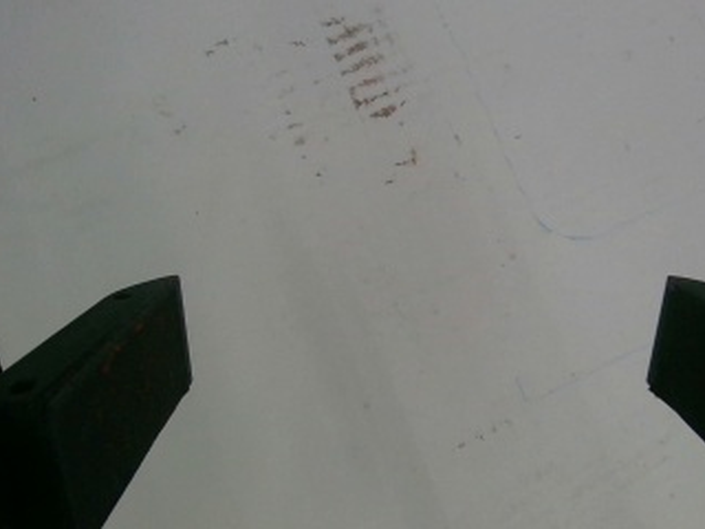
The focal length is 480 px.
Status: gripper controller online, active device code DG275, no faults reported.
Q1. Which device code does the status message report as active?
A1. The active device code is DG275.

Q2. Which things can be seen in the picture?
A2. Two dark gripper fingers and a pale surface with brown smudges and faint bluish lines are in view.

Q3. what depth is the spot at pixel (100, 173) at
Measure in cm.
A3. 26.9 cm

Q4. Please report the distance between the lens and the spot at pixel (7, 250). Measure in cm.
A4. 25.8 cm

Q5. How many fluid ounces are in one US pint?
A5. There are 16 US fluid ounces in one US pint.

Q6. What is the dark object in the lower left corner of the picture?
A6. It is one of the gripper's fingers.

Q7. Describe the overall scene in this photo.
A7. The camera looks down at a pale, mostly empty surface with brownish smudges and a few faint thin lines on it. Two dark gripper fingers reach in from the left and right sides. No loose objects can be seen between them.

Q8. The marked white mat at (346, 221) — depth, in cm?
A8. 27.6 cm

